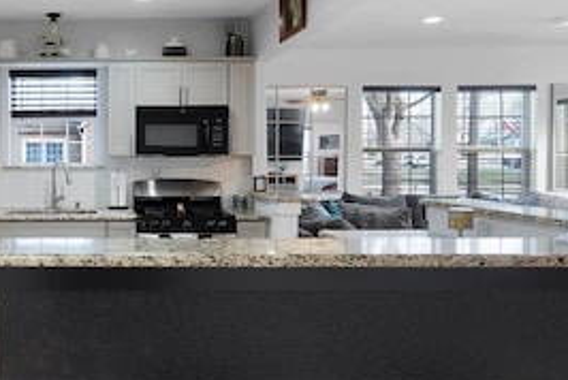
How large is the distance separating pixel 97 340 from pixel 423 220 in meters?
5.63

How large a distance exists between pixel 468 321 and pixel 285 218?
3.05 meters

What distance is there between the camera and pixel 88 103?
17.1 ft

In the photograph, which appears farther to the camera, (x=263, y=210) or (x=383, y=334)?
(x=263, y=210)

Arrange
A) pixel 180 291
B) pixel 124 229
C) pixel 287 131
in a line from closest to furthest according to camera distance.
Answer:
pixel 180 291
pixel 124 229
pixel 287 131

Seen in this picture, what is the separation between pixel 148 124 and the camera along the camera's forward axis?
5.06 m

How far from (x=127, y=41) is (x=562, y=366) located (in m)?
4.21

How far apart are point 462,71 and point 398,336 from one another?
581 centimetres

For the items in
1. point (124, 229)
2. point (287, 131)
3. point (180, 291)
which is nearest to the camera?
point (180, 291)

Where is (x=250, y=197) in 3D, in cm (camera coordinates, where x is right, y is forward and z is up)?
(-30, 549, -6)

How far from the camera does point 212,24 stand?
545 cm

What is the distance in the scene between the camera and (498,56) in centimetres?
742

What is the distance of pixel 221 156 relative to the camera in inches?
216

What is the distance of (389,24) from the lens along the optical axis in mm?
5674

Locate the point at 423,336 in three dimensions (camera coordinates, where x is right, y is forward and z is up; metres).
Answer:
(0.36, 1.96, -0.40)

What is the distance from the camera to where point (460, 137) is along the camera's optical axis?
24.4ft

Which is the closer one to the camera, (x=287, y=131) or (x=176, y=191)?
(x=176, y=191)

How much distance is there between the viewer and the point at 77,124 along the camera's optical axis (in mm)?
5265

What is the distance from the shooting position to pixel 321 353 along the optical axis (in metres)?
1.89

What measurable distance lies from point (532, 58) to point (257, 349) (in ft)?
21.1

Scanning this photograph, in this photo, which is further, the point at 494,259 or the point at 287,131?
the point at 287,131

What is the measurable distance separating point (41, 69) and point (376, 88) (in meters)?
3.55

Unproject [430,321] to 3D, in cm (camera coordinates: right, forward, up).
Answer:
(38, 196, -36)
